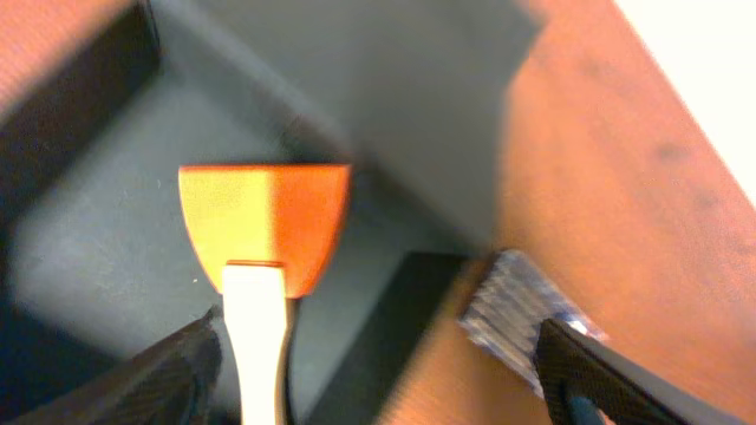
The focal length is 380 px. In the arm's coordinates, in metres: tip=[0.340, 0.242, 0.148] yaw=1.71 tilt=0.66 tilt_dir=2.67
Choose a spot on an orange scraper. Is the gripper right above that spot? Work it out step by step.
Orange scraper: pixel (264, 210)
Where the gripper would land: (281, 293)
Error right in the picture: about -0.011 m
Error up in the picture: about 0.046 m
Picture right, in the arm's axes = (cos(yaw), sin(yaw)) = (cos(1.71), sin(1.71)) = (-0.139, 0.990)
Picture up, in the arm's axes = (-sin(yaw), cos(yaw)) = (-0.990, -0.139)
Move = error right * picture right + error up * picture up = -0.011 * (-0.139, 0.990) + 0.046 * (-0.990, -0.139) = (-0.044, -0.017) m
Goal = tip + move = (0.340, 0.242) + (-0.044, -0.017) = (0.296, 0.225) m
Length of the move = sqrt((-0.044)^2 + (-0.017)^2) = 0.047 m
Lined up (within 0.02 m)? 0.047 >= 0.02, so no
